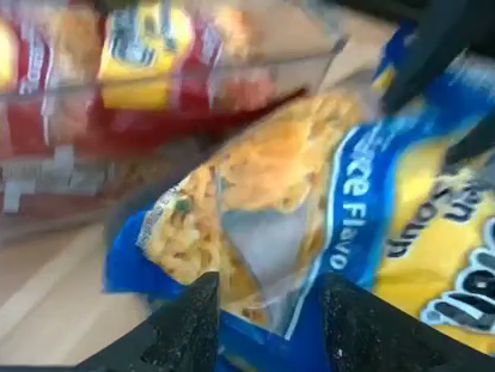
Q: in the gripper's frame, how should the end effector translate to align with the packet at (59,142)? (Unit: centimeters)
The offset is 9.2 cm left and 2.7 cm up.
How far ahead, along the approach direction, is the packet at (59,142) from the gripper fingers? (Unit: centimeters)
8.6 cm or so.
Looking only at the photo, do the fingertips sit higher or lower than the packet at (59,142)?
The fingertips are lower in the photo.
